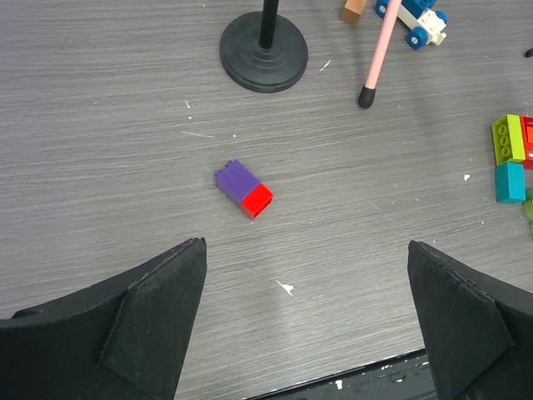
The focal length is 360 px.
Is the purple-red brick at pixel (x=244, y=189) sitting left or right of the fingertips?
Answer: left
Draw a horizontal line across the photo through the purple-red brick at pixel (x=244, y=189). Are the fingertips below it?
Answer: Yep
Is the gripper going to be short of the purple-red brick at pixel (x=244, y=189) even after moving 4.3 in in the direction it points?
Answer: Yep
